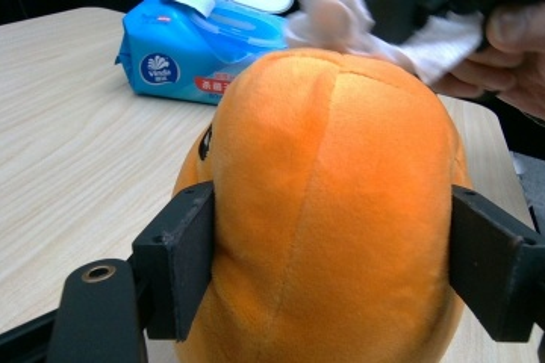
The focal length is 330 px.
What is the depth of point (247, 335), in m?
0.071
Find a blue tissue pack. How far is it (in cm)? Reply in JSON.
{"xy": [186, 50], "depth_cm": 28.1}
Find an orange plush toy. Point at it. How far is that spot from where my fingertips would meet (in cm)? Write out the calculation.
Where the fingertips would meet: pixel (323, 203), depth ≈ 11.4 cm
Orange plush toy: pixel (329, 155), depth ≈ 7.1 cm
Ahead = object depth − fingertip depth = 7.1 − 11.4 = -4.3 cm
Right of the fingertips ≈ -0.2 cm
Down from the fingertips ≈ -1.3 cm
Straight-line distance = √(ahead² + right² + down²) = √((-4.3)² + (-0.2)² + (-1.3)²) = 4.5 cm
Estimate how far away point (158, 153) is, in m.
0.253
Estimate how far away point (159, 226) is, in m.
0.067
